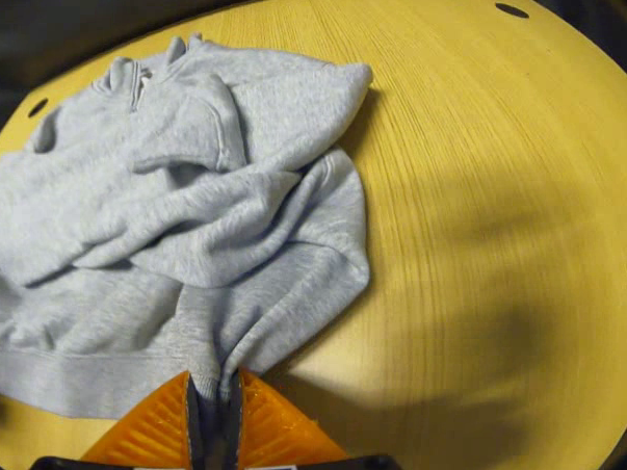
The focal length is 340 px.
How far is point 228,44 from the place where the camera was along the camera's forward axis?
1.182 ft

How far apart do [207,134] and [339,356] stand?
0.552 feet

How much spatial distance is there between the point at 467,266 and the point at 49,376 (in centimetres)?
28.9

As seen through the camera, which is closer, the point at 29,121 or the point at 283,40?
the point at 283,40

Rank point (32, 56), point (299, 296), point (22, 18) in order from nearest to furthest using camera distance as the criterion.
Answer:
point (299, 296), point (22, 18), point (32, 56)

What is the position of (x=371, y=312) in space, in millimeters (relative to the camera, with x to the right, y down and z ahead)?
(35, 48, 183)

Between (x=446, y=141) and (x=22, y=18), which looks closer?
(x=446, y=141)

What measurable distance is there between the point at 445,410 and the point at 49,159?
1.263 feet

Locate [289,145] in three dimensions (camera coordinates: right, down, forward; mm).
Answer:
(-12, -61, 195)

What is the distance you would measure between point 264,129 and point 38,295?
9.12 inches

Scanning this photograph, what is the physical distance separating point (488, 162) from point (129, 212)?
0.829ft

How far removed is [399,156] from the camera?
23.2 cm

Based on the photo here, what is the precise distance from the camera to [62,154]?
0.23 meters

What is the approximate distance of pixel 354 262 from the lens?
0.19 meters

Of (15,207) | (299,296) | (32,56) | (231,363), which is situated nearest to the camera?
(231,363)

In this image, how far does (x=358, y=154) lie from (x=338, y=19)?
26.1cm

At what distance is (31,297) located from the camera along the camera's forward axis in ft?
0.64

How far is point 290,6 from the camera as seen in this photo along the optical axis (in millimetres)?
384

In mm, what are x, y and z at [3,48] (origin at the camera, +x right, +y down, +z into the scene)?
(-499, -396, 300)

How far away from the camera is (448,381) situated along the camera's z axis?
6.18 inches

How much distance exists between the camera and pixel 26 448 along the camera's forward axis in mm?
142

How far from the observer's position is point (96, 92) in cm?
33.7

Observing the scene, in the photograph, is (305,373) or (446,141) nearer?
(305,373)
